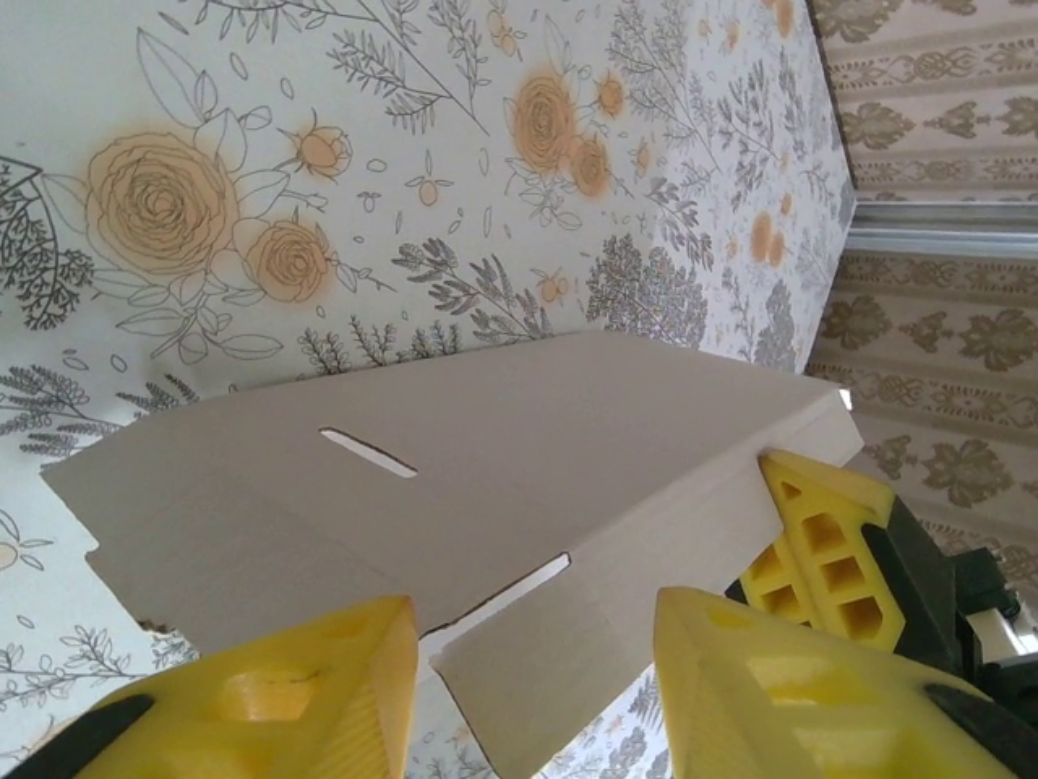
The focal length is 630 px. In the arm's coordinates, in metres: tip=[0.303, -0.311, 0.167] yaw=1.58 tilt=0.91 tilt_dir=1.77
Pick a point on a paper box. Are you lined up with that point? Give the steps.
Paper box: at (589, 455)
Where the gripper would land, going straight down: (365, 537)
Error right in the image ~ 0.068 m
Error up in the image ~ -0.006 m, after correcting for the viewing angle (in raw pixels, the point is above the landing spot)
Image right, in the arm's axes = (cos(yaw), sin(yaw)) = (cos(1.58), sin(1.58)) = (-0.009, 1.000)
Image up, in the arm's axes = (-sin(yaw), cos(yaw)) = (-1.000, -0.009)
Move = error right * image right + error up * image up = 0.068 * (-0.009, 1.000) + (-0.006) * (-1.000, -0.009) = (0.005, 0.068) m
Goal = tip + move = (0.303, -0.311) + (0.005, 0.068) = (0.308, -0.243) m
Distance to move = sqrt(0.005**2 + 0.068**2) = 0.068 m
Lined up (within 0.02 m)? 0.068 >= 0.02, so no
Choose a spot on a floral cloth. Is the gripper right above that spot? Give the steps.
Floral cloth: at (257, 193)
Where the gripper would land, going straight down: (365, 537)
Error right in the image ~ 0.047 m, after correcting for the viewing angle (in raw pixels, the point is left of the landing spot)
Error up in the image ~ 0.063 m
Image right, in the arm's axes = (cos(yaw), sin(yaw)) = (cos(1.58), sin(1.58)) = (-0.009, 1.000)
Image up, in the arm's axes = (-sin(yaw), cos(yaw)) = (-1.000, -0.009)
Move = error right * image right + error up * image up = 0.047 * (-0.009, 1.000) + 0.063 * (-1.000, -0.009) = (-0.063, 0.046) m
Goal = tip + move = (0.303, -0.311) + (-0.063, 0.046) = (0.240, -0.265) m
Distance to move = sqrt((-0.063)**2 + 0.046**2) = 0.078 m
Lined up (within 0.02 m)? 0.078 >= 0.02, so no
